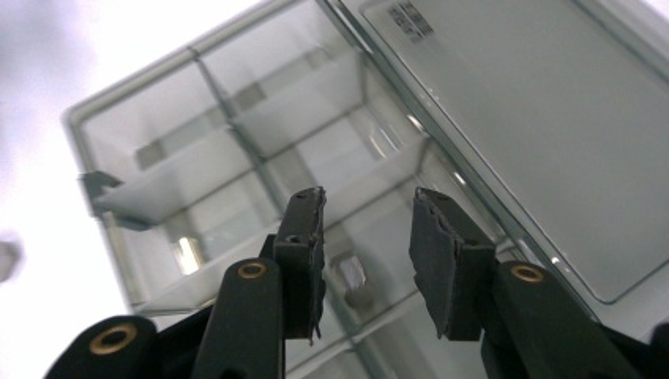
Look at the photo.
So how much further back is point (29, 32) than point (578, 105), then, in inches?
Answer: 2.6
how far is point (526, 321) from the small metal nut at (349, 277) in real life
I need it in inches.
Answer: 4.3
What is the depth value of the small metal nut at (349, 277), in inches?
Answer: 6.2
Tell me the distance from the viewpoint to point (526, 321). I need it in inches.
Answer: 2.1
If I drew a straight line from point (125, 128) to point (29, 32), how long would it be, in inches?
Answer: 5.6
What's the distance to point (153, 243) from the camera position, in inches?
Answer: 6.9
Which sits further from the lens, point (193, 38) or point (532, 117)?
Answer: point (193, 38)
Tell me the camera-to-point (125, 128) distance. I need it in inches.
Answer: 6.8
